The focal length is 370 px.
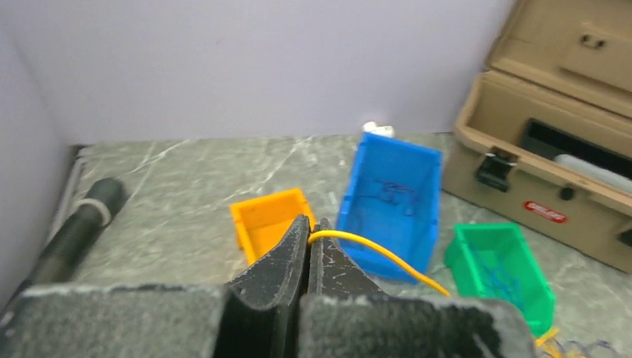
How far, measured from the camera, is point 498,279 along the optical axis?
2.085 feet

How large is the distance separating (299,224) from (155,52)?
0.64 metres

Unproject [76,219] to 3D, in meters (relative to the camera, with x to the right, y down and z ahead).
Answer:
(-0.373, 0.064, 0.583)

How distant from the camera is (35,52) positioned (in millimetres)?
622

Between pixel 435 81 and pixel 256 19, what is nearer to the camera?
pixel 256 19

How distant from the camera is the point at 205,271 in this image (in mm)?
596

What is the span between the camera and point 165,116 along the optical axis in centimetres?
75.0

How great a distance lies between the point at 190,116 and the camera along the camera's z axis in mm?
758

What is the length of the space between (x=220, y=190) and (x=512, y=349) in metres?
0.71

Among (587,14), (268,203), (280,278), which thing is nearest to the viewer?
(280,278)

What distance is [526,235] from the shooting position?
71.1 centimetres

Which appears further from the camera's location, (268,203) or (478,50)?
(478,50)

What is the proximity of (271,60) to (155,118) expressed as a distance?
0.27 meters

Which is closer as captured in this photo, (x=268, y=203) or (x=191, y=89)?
(x=268, y=203)

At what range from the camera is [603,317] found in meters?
0.61

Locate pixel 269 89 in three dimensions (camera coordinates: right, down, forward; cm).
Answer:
(-9.2, -18.0, 74.4)

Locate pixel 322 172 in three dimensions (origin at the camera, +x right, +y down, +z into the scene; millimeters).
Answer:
(14, -14, 769)

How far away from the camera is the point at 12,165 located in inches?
22.54

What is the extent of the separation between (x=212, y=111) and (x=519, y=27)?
0.65m

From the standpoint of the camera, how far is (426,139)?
88.0 cm

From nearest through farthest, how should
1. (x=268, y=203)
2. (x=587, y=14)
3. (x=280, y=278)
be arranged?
(x=280, y=278) < (x=268, y=203) < (x=587, y=14)

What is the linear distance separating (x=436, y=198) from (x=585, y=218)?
11.31 inches

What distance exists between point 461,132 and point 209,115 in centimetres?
49.5
